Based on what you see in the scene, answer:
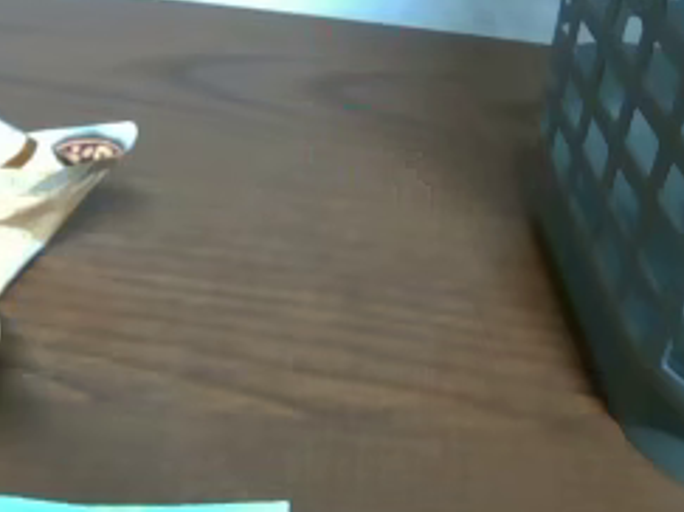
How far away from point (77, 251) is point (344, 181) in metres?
0.137

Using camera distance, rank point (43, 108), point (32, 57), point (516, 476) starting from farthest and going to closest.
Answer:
point (32, 57)
point (43, 108)
point (516, 476)

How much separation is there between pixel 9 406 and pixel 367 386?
0.125m

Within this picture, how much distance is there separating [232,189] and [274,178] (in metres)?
0.024

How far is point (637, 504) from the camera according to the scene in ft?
1.007

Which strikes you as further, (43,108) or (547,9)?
(547,9)

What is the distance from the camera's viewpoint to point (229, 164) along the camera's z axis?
43.9 centimetres

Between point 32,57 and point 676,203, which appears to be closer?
point 676,203

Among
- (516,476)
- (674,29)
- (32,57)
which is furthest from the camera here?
(32,57)

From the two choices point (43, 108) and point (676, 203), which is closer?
point (676, 203)

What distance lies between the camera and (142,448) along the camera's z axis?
291 millimetres

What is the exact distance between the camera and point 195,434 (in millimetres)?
299

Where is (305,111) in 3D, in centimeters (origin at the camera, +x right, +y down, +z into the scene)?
(-2.0, -7.6, 49.3)

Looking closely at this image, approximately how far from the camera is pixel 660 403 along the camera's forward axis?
0.993ft

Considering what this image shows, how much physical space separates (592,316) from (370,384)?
0.301 feet

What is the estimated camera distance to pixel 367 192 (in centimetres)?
43.8

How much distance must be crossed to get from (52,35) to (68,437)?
304 millimetres

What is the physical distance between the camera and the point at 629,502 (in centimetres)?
30.7

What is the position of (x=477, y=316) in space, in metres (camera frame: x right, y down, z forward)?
(0.054, 0.025, 0.375)

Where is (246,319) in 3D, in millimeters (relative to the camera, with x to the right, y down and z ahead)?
(-37, 25, 350)

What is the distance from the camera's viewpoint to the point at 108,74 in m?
0.493

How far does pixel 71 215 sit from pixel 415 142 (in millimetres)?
187

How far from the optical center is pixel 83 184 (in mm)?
346
